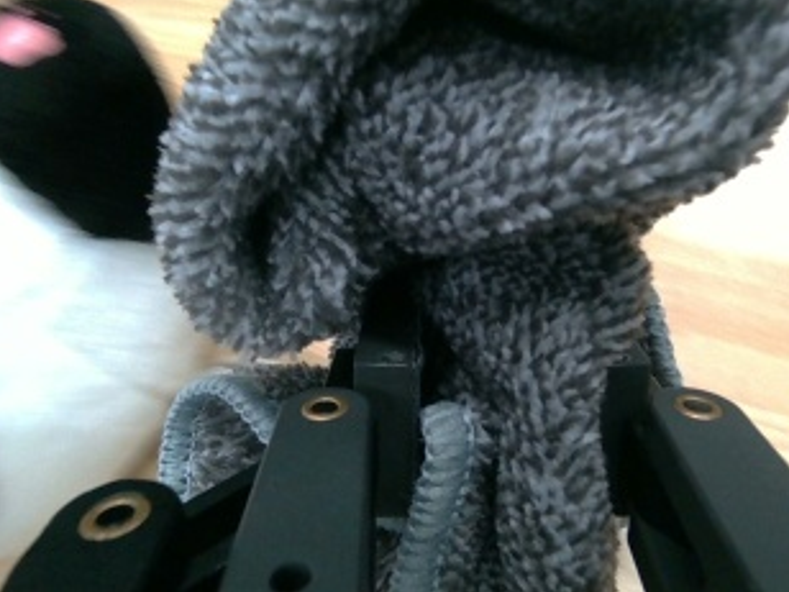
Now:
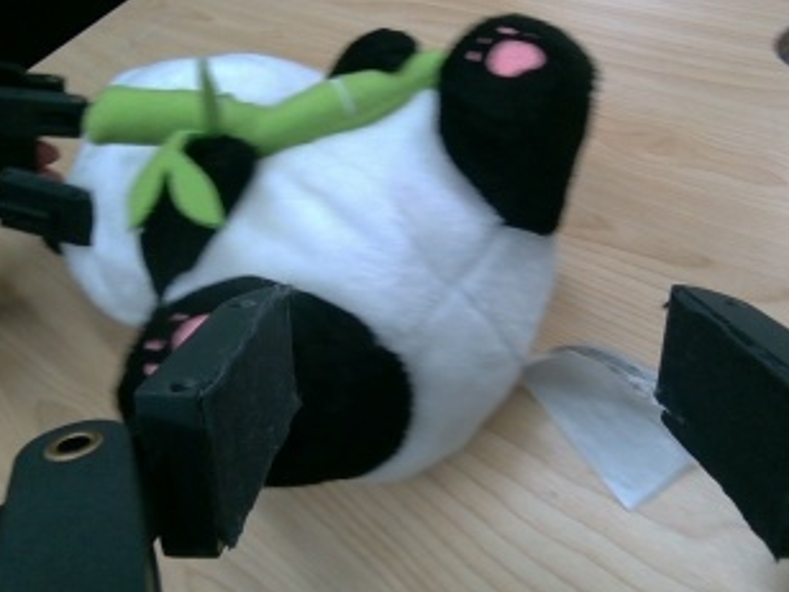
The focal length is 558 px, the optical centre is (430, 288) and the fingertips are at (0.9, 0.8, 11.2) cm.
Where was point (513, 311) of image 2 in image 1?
[118, 334]
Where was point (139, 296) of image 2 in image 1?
out of view
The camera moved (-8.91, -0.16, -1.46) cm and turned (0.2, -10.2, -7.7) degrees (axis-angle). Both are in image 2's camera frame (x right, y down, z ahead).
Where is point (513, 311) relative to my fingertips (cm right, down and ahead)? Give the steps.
In image 1: (118, 334)
Lens distortion: small
With the camera's turn undone = (118, 334) rotated by (-0.2, 10.2, 7.7) degrees = (234, 300)
Disparity in x = 234 - 513 = -279 px
Pixels from centre = 234 - 430 = -196 px
Depth = (focal length × move right - pixels from centre × move ahead) / disparity = (558 × (-8.91) - (-196) × (-1.46)) / (-279) = (-4971.78 - 286.16) / (-279) = -5257.94 / (-279) = 18.8 cm
Right of the camera = (x - centre x) × depth / focal length = (513 - 430) × 18.8 / 558 = 2.8 cm
Down from the camera = (y - centre y) × depth / focal length = (311 - 288) × 18.8 / 558 = 0.8 cm
Offset = (right, down, depth) - fingertips = (2.8, 0.8, 18.8) - (0.9, 0.8, 11.2) = (1.9, 0.0, 7.6) cm
Between the fingers? no
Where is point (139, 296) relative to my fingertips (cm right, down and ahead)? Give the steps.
In image 1: out of view, so can't triangulate
Depth ≈ 21.6 cm
Right of the camera = (x - centre x) × depth / focal length = (139 - 430) × 21.6 / 558 = -11.3 cm
Down from the camera = (y - centre y) × depth / focal length = (296 - 288) × 21.6 / 558 = 0.3 cm
Offset = (right, down, depth) - fingertips = (-11.3, 0.3, 21.6) - (0.9, 0.8, 11.2) = (-12.2, -0.5, 10.4) cm
Between the fingers? no
